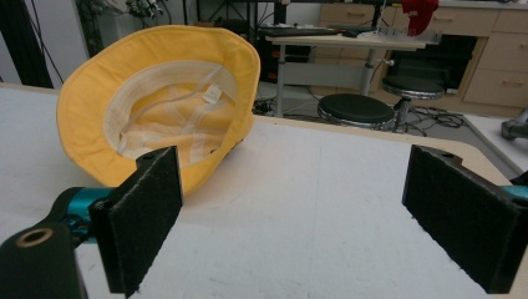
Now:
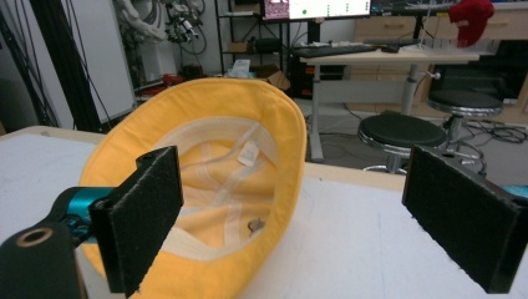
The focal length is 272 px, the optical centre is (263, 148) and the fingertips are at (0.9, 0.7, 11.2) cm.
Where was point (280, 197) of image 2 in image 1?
[235, 124]
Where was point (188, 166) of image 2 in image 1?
[158, 103]
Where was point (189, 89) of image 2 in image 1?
[158, 33]
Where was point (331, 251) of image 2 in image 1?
[279, 167]
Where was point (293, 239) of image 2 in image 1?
[248, 161]
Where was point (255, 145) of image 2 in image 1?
[219, 87]
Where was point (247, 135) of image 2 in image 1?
[210, 75]
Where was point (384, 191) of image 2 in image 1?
[327, 132]
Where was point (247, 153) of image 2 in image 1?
[211, 94]
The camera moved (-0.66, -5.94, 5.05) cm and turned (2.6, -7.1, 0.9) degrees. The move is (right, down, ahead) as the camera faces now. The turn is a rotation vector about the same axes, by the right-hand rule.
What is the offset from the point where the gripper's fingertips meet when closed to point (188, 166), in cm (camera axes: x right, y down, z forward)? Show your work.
In image 1: (158, 103)
Lens distortion: small
Without the rotation = (158, 103) rotated by (-2.6, 7.1, -0.9) degrees = (195, 118)
Disparity in y = 118 - 166 = -48 px
Pixels from centre = 118 - 148 = -30 px
Depth = (focal length * move down - pixels from centre * move ahead) / disparity = (272 * (-5.94) - (-30) * 5.05) / (-48) = (-1615.68 - (-151.5)) / (-48) = -1464.18 / (-48) = 30.5 cm
Right of the camera = (x - centre x) * depth / focal length = (188 - 263) * 30.5 / 272 = -8.4 cm
Down from the camera = (y - centre y) * depth / focal length = (166 - 148) * 30.5 / 272 = 2.0 cm
From the fingertips = (right, down, depth) - fingertips = (-8.4, 2.0, 30.5) - (0.9, 0.7, 11.2) = (-9.3, 1.3, 19.3) cm
Between the fingers? no
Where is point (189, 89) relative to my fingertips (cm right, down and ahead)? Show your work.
In image 1: (158, 33)
Lens distortion: small
Without the rotation = (158, 33) rotated by (-2.6, 7.1, -0.9) degrees = (195, 53)
Disparity in y = 53 - 89 = -36 px
Pixels from centre = 53 - 148 = -95 px
Depth = (focal length * move down - pixels from centre * move ahead) / disparity = (272 * (-5.94) - (-95) * 5.05) / (-36) = (-1615.68 - (-479.75)) / (-36) = -1135.93 / (-36) = 31.6 cm
Right of the camera = (x - centre x) * depth / focal length = (189 - 263) * 31.6 / 272 = -8.6 cm
Down from the camera = (y - centre y) * depth / focal length = (89 - 148) * 31.6 / 272 = -6.9 cm
From the fingertips = (right, down, depth) - fingertips = (-8.6, -6.9, 31.6) - (0.9, 0.7, 11.2) = (-9.5, -7.6, 20.4) cm
Between the fingers? no
